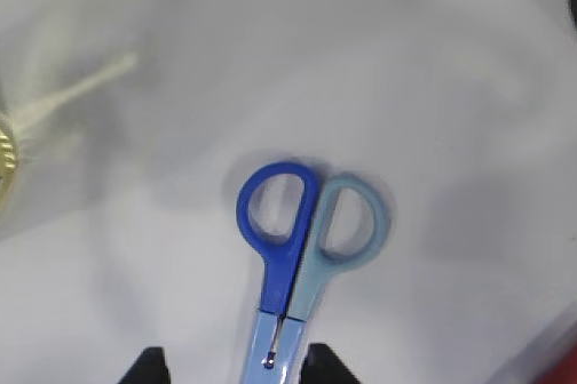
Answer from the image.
Sideways, where's the scissors at pixel (298, 268) compared to the fingertips?
=> Right by 2.6 cm.
How far ahead, along the approach direction, is the scissors at pixel (298, 268) from the gripper fingers?
=> 8.4 cm.
